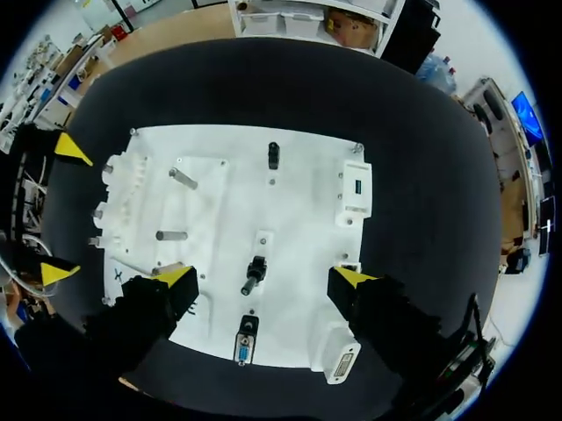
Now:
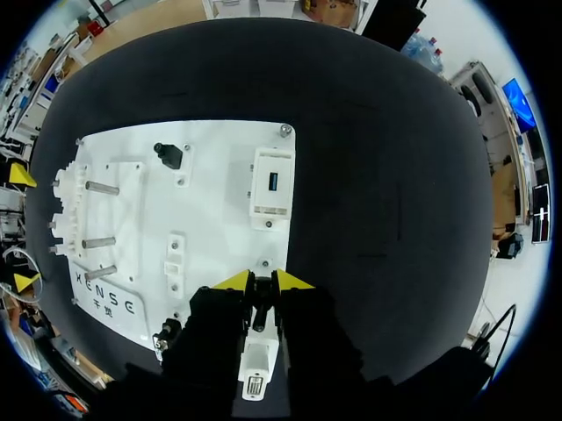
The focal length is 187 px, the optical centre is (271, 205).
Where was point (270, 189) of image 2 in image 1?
[356, 192]
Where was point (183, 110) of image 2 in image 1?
[262, 118]
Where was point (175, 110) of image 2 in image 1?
[254, 117]
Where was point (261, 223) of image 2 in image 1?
[343, 220]
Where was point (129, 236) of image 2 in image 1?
[206, 231]
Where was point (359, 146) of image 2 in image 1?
[405, 164]
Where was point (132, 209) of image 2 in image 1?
[212, 204]
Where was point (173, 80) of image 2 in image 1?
[246, 88]
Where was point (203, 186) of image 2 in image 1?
[292, 187]
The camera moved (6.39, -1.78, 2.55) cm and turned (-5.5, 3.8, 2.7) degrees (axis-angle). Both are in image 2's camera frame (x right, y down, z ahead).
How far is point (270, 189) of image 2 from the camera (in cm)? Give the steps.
Same point in image 1: (356, 192)
Lens distortion: too large to triangulate
Depth ≈ 12.8 cm
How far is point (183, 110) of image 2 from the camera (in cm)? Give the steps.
Same point in image 1: (262, 118)
Lens distortion: too large to triangulate
Depth ≈ 15.8 cm
